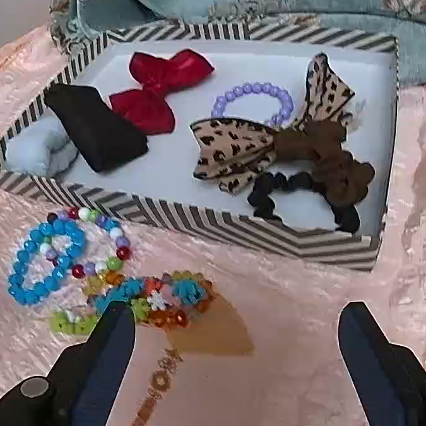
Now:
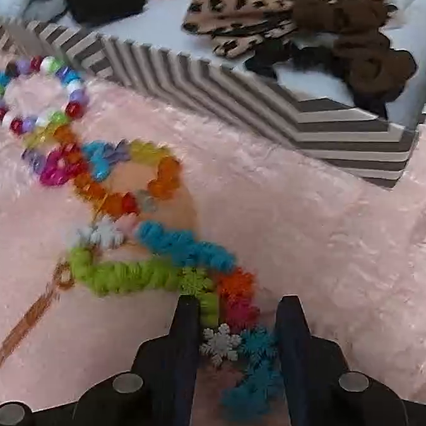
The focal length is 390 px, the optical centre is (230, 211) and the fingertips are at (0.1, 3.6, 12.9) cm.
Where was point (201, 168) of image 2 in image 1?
[236, 287]
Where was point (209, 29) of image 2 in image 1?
[215, 174]
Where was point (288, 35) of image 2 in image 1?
[274, 164]
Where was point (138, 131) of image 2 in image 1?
[178, 263]
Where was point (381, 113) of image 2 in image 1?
[354, 224]
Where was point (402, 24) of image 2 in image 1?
[357, 126]
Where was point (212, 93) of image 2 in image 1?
[232, 231]
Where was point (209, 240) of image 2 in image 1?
[258, 338]
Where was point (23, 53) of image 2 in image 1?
[54, 202]
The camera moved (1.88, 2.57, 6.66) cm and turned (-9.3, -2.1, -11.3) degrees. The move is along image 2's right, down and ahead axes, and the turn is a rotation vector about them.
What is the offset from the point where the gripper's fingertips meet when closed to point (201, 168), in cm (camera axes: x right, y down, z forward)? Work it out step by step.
Same point in image 1: (236, 287)
Lens distortion: small
Without the rotation = (236, 287) rotated by (9.3, 2.1, 11.3) degrees = (241, 224)
Disparity in y = 224 − 168 = 56 px
Pixels from centre = 224 − 211 = 13 px
Depth = (focal length × move down − pixels from centre × move ahead) / disparity = (390 × 2.57 − 13 × 6.66) / 56 = (1002.3 − 86.58) / 56 = 915.72 / 56 = 16.4 cm
Right of the camera = (x − centre x) × depth / focal length = (201 − 230) × 16.4 / 390 = -1.2 cm
Down from the camera = (y − centre y) × depth / focal length = (168 − 211) × 16.4 / 390 = -1.8 cm
From the fingertips = (right, down, depth) − fingertips = (-1.2, -1.8, 16.4) − (0.1, 3.6, 12.9) = (-1.3, -5.4, 3.5) cm
Would closing now pinch that exact spot? no
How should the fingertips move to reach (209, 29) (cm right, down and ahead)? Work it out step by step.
Same point in image 1: (215, 174)
Lens distortion: too large to triangulate
Depth ≈ 18.0 cm
Right of the camera ≈ -1.1 cm
Down from the camera ≈ -9.1 cm
From the fingertips = (right, down, depth) − fingertips = (-1.1, -9.1, 18.0) − (0.1, 3.6, 12.9) = (-1.2, -12.7, 5.1) cm
Would closing now pinch that exact spot? no
